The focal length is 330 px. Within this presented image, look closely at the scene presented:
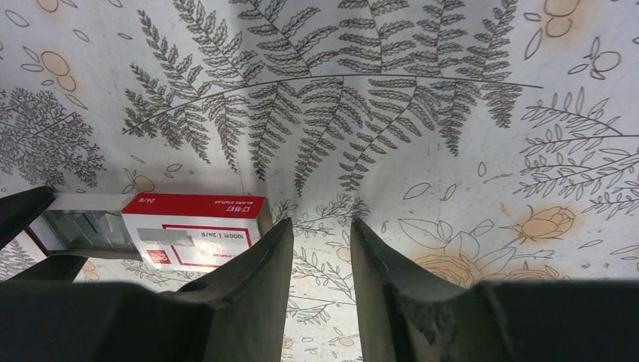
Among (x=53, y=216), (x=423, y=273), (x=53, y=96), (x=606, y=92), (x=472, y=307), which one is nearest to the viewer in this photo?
(x=472, y=307)

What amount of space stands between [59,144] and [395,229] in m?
0.164

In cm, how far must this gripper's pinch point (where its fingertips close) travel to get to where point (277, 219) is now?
2.3

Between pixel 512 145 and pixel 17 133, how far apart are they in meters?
0.219

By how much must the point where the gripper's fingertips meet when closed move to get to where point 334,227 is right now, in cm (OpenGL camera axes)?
(0.6, -0.2, -0.5)

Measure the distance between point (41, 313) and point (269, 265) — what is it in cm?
6.1

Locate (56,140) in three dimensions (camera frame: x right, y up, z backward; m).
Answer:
(-0.127, 0.021, -0.153)

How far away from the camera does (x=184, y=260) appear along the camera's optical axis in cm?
16.3

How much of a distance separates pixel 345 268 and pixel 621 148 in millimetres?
122

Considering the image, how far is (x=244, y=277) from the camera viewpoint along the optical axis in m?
0.079

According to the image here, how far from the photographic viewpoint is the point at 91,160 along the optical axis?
156 mm

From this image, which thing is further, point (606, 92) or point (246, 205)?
point (246, 205)

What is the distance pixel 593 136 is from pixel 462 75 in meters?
0.051

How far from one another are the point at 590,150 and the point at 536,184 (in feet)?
0.066

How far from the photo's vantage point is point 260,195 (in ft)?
0.497

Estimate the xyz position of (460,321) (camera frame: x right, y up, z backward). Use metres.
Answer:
(0.016, -0.016, -0.038)

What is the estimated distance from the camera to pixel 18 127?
0.152m

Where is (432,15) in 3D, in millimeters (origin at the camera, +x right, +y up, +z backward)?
(34, 52, -100)

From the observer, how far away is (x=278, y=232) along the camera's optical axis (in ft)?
0.392

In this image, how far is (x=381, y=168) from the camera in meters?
0.133

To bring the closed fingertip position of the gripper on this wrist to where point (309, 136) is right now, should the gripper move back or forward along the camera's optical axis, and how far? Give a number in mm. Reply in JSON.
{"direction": "back", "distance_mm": 19}

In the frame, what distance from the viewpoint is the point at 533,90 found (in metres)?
0.107

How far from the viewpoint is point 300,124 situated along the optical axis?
128 mm

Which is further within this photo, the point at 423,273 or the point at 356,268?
the point at 356,268

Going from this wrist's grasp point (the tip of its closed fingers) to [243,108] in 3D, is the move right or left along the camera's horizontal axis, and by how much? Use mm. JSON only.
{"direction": "left", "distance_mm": 31}

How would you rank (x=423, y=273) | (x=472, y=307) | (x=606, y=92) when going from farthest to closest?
(x=606, y=92)
(x=423, y=273)
(x=472, y=307)

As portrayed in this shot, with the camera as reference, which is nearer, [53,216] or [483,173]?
[483,173]
